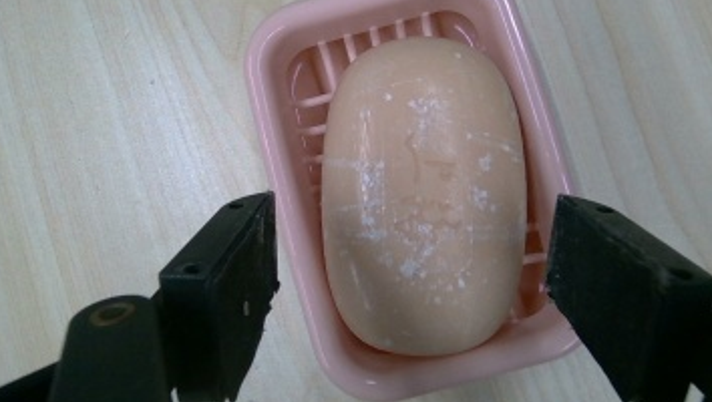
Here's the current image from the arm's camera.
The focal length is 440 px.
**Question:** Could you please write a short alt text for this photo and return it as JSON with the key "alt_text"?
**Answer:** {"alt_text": "A peach-coloured bar of soap in a pink slatted dish on a pale wooden surface, with dark gripper fingers on either side"}

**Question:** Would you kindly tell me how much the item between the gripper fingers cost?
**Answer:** Can't tell its price from the photo

**Question:** camera to the spot at (443, 246) distance pls
**Answer:** Around 11.5 centimeters.

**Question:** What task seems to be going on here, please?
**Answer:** Possibly gripping a soap dish

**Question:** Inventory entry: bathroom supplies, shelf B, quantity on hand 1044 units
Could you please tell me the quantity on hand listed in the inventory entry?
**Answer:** The quantity on hand is 1044 units.

**Question:** Is the soap bar @ (425, 193) nearer the camera than the spot at (548, 370), or is it the reverse?
**Answer:** The soap bar @ (425, 193).

